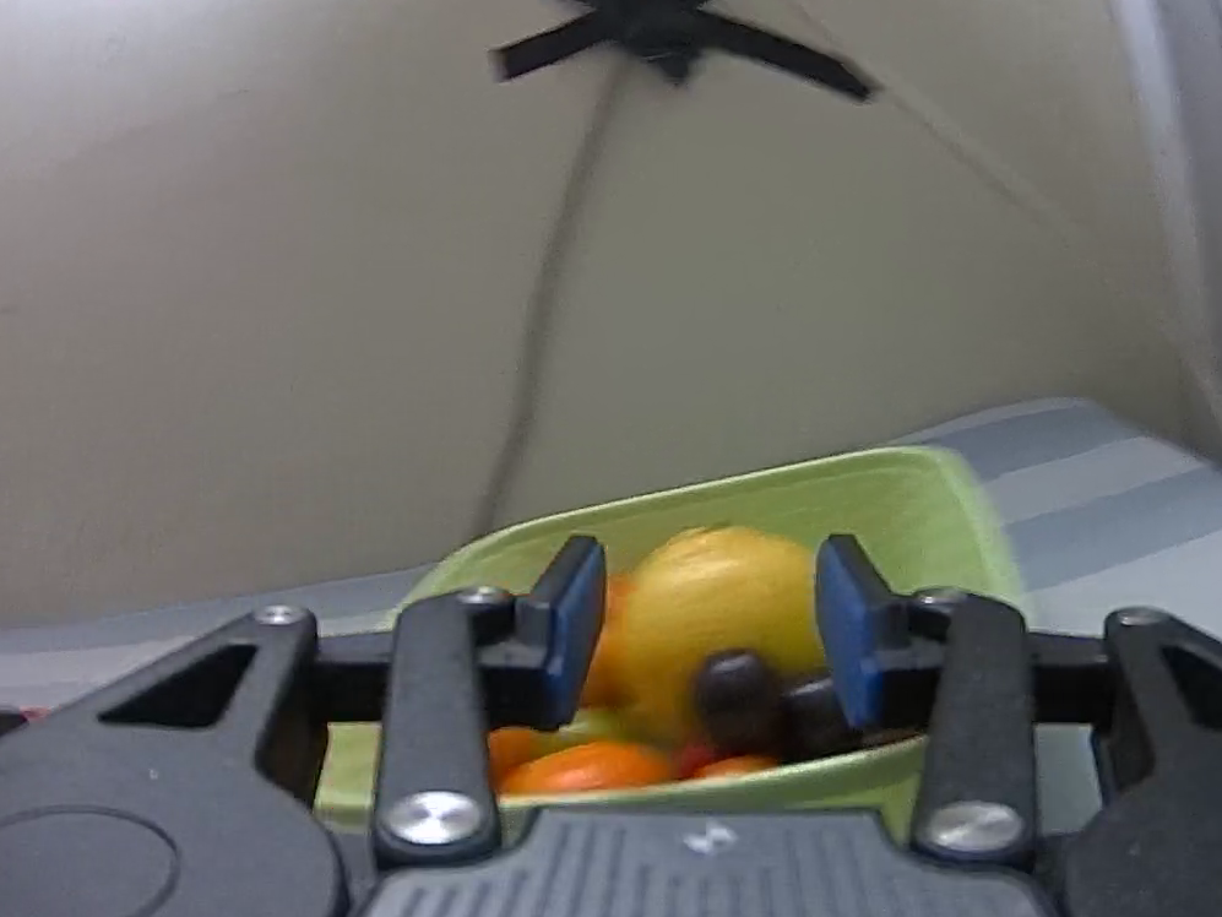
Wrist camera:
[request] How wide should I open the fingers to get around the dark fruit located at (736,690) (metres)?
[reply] roughly 0.019 metres
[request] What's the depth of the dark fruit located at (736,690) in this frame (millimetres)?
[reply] Approximately 188 millimetres.
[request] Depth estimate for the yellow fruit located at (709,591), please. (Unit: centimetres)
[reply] 22.9 centimetres, roughly.
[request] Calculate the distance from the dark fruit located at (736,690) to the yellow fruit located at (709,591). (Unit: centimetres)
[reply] I'd say 4.4 centimetres.
